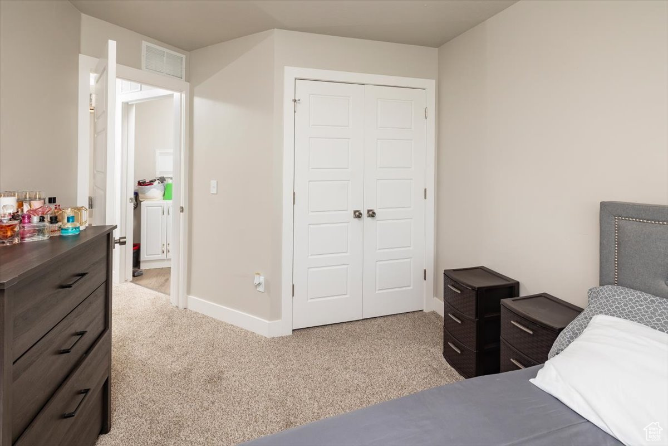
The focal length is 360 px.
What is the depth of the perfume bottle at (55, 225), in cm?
155.8
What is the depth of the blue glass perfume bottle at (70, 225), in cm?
156.8
